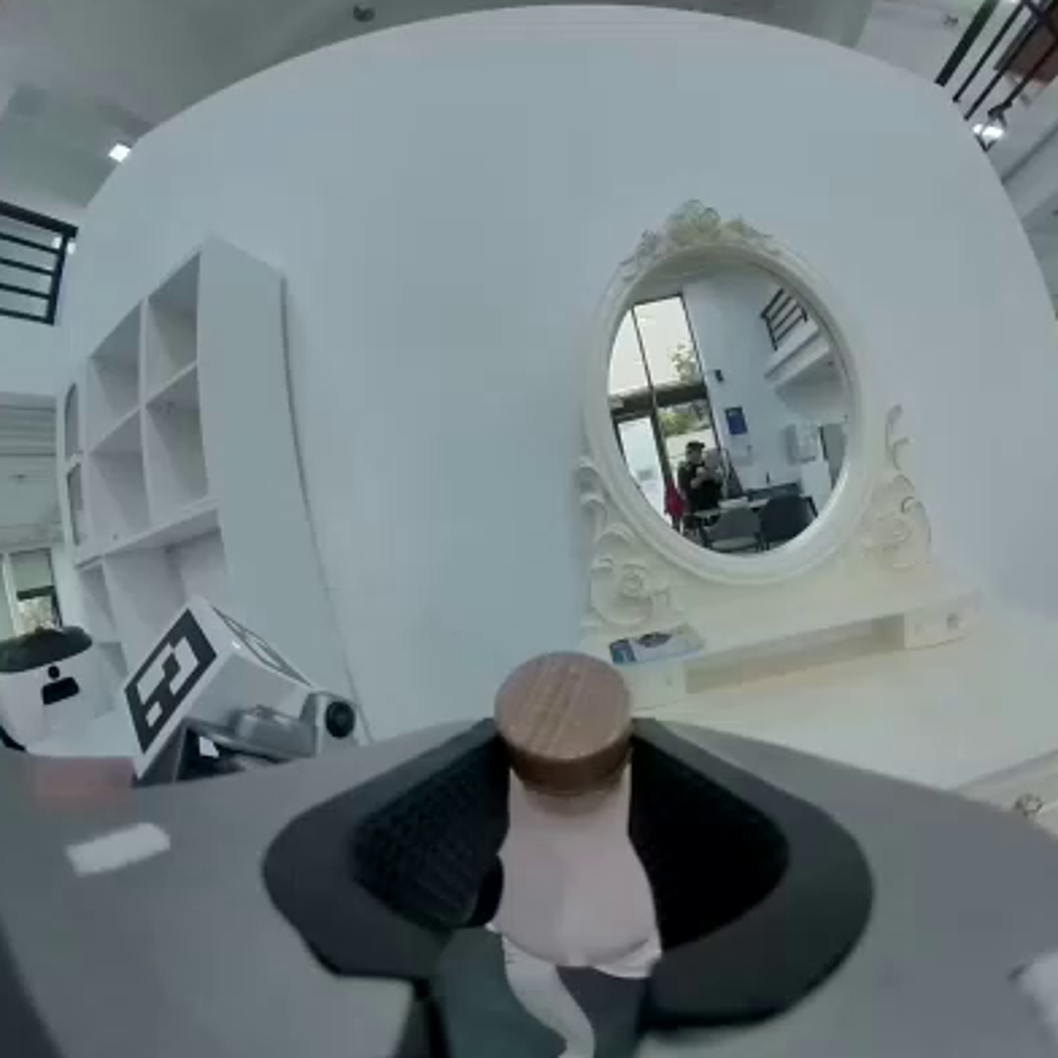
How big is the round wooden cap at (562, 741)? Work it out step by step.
Real size ≈ 2.8 cm
Edge pixels: (562, 654), (562, 792)
Size in pixels = 792 - 654 = 138 px
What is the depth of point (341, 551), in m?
0.929
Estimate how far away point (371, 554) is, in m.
0.909
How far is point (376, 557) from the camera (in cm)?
90.6
